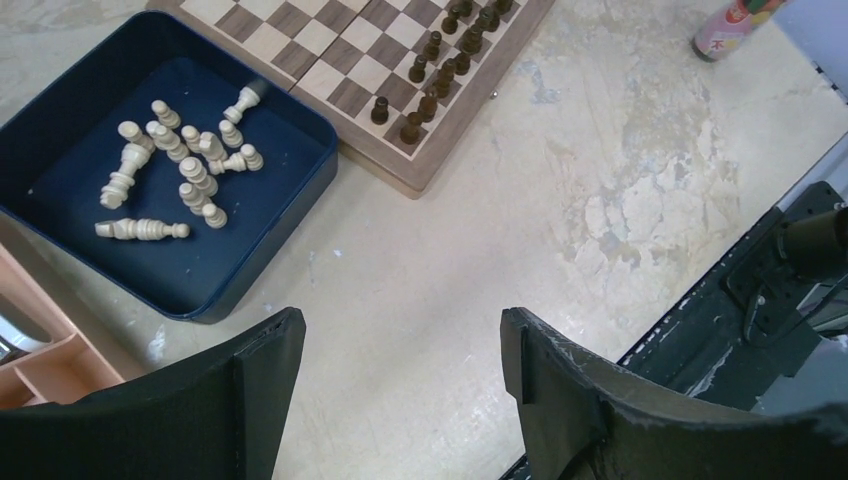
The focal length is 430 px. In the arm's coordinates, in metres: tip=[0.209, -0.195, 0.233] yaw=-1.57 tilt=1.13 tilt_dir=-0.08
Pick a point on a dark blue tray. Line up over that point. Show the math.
Dark blue tray: pixel (189, 275)
Spot straight below the gripper: (374, 350)
Offset right in the picture ≈ -0.150 m
Offset up in the picture ≈ 0.055 m
Picture right, in the arm's axes = (cos(yaw), sin(yaw)) = (cos(-1.57), sin(-1.57)) = (0.001, -1.000)
Picture up, in the arm's axes = (-sin(yaw), cos(yaw)) = (1.000, 0.001)
Move = offset right × picture right + offset up × picture up = -0.150 × (0.001, -1.000) + 0.055 × (1.000, 0.001) = (0.055, 0.150) m
New position = tip + move = (0.209, -0.195) + (0.055, 0.150) = (0.264, -0.045) m
Length of the move = √(0.055² + 0.150²) = 0.160 m
Lined up before the move (within 0.02 m)? 0.160 ≥ 0.02, so no
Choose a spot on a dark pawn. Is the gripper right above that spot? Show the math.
Dark pawn: pixel (381, 104)
Spot straight below the gripper: (374, 350)
Offset right in the picture ≈ -0.006 m
Offset up in the picture ≈ 0.194 m
Picture right, in the arm's axes = (cos(yaw), sin(yaw)) = (cos(-1.57), sin(-1.57)) = (0.001, -1.000)
Picture up, in the arm's axes = (-sin(yaw), cos(yaw)) = (1.000, 0.001)
Move = offset right × picture right + offset up × picture up = -0.006 × (0.001, -1.000) + 0.194 × (1.000, 0.001) = (0.194, 0.006) m
New position = tip + move = (0.209, -0.195) + (0.194, 0.006) = (0.403, -0.189) m
Length of the move = √(0.194² + 0.006²) = 0.194 m
Lined up (within 0.02 m)? 0.194 ≥ 0.02, so no
